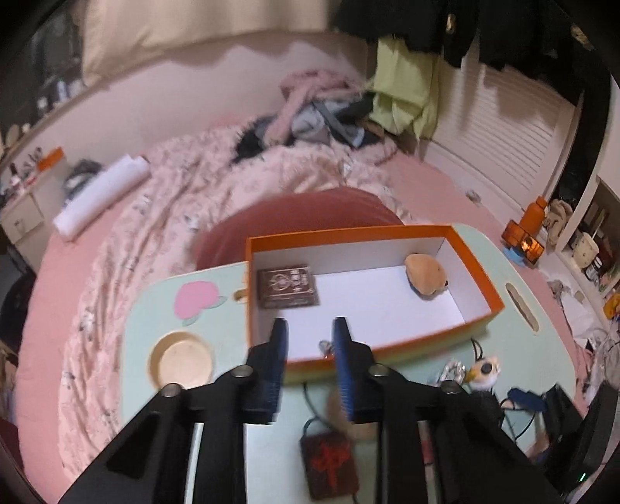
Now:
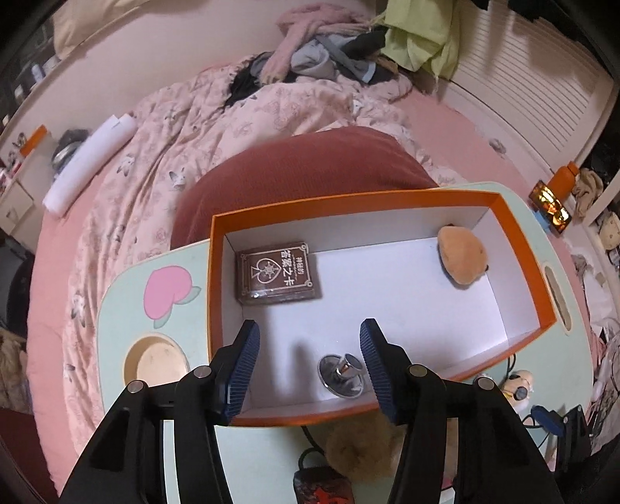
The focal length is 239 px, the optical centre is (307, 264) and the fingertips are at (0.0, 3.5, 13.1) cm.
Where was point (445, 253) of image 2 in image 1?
[410, 272]
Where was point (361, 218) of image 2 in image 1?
[349, 247]
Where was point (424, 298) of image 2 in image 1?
[395, 305]
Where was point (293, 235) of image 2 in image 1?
[299, 259]
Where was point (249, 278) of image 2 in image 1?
[267, 288]
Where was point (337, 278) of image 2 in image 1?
[330, 291]
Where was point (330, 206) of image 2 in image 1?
[327, 237]
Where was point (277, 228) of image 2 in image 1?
[288, 252]
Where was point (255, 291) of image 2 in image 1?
[271, 296]
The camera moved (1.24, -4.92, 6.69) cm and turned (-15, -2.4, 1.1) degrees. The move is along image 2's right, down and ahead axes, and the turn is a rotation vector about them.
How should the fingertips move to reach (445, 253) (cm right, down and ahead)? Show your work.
In image 1: (410, 272)
Lens distortion: significant, but it mostly cancels in the depth
Without the rotation = (410, 272) rotated by (15, 2.4, -1.1) degrees = (425, 206)
Disparity in y = 206 - 253 = -47 px
Pixels from centre = 206 - 264 = -58 px
Depth = (focal length * move down - pixels from centre * move ahead) / disparity = (239 * (-4.92) - (-58) * 6.69) / (-47) = (-1175.88 - (-388.02)) / (-47) = -787.86 / (-47) = 16.8 cm
Right of the camera: about 11.0 cm
Down from the camera: about -0.9 cm
From the fingertips = (right, down, depth) - fingertips = (11.0, -0.9, 16.8) - (0.0, 3.5, 13.1) = (11.0, -4.4, 3.7) cm
Between the fingers? no
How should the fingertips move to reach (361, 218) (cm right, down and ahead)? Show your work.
In image 1: (349, 247)
Lens distortion: small
Without the rotation = (349, 247) rotated by (15, 2.4, -1.1) degrees = (361, 180)
Disparity in y = 180 - 218 = -38 px
Pixels from centre = 180 - 264 = -84 px
Depth = (focal length * move down - pixels from centre * move ahead) / disparity = (239 * (-4.92) - (-84) * 6.69) / (-38) = (-1175.88 - (-561.96)) / (-38) = -613.92 / (-38) = 16.2 cm
Right of the camera: about 3.8 cm
Down from the camera: about -3.3 cm
From the fingertips = (right, down, depth) - fingertips = (3.8, -3.3, 16.2) - (0.0, 3.5, 13.1) = (3.8, -6.8, 3.1) cm
Between the fingers? no
